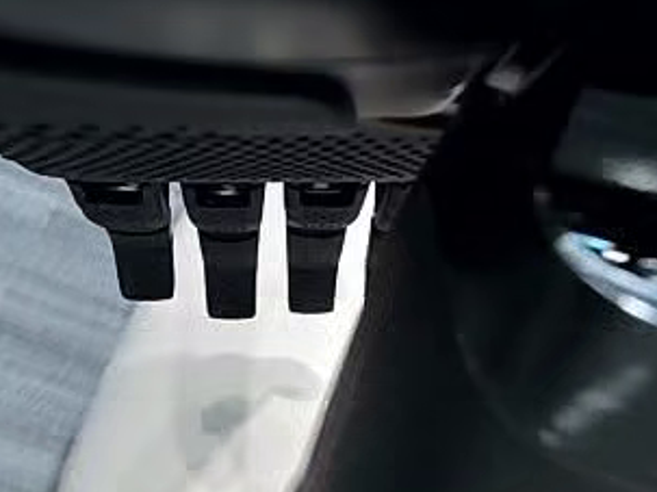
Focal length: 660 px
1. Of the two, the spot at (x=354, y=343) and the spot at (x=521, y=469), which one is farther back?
the spot at (x=354, y=343)
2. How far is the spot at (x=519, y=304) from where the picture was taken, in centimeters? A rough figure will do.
roughly 6 cm
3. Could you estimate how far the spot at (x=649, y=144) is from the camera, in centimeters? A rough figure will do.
roughly 6 cm
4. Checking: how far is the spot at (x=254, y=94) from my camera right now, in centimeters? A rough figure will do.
roughly 7 cm
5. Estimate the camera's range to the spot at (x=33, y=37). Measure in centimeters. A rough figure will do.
roughly 6 cm
